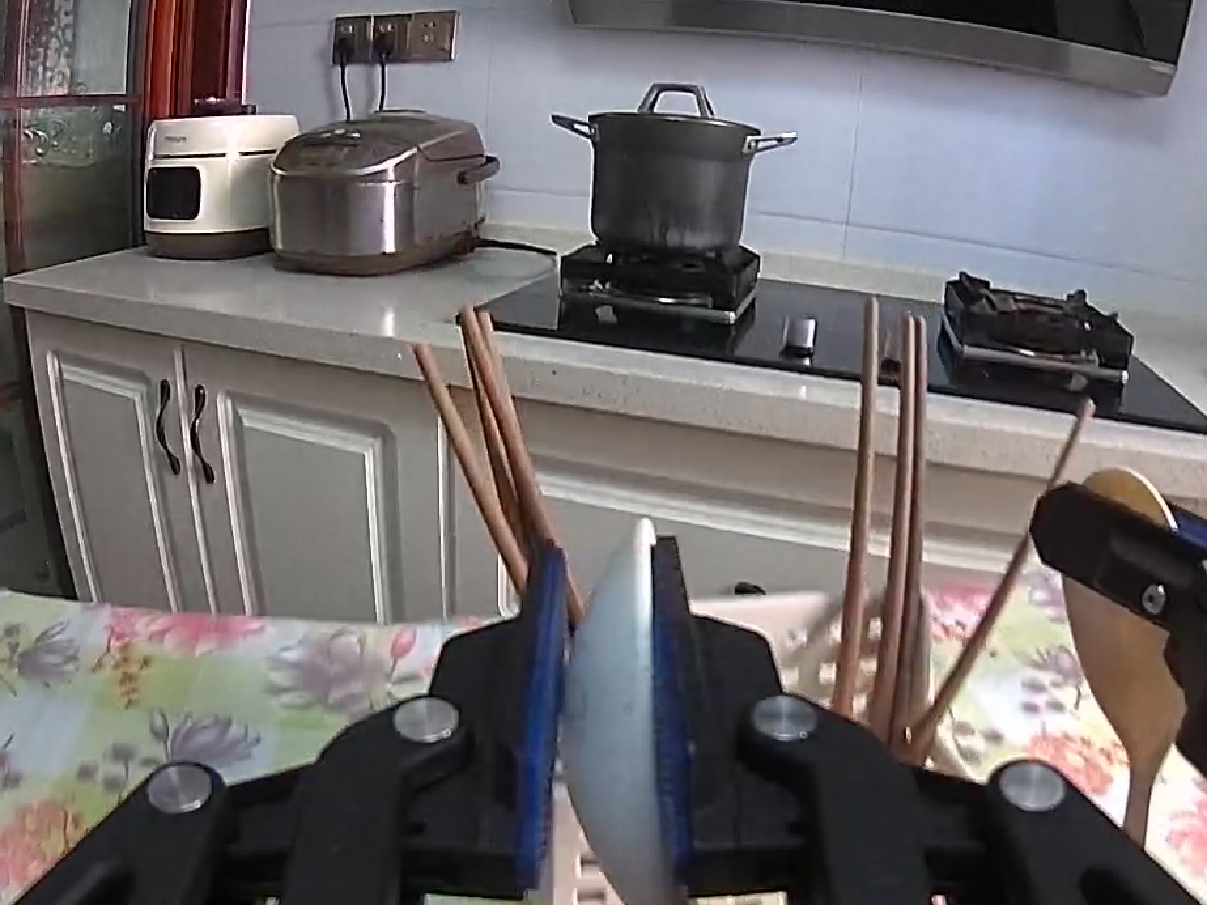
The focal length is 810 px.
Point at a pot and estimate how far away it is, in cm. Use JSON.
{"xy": [671, 177], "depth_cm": 89.1}
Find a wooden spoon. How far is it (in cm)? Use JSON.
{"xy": [1135, 691], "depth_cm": 13.1}
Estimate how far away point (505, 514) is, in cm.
25.1
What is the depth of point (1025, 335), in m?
0.83
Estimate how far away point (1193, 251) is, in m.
1.02
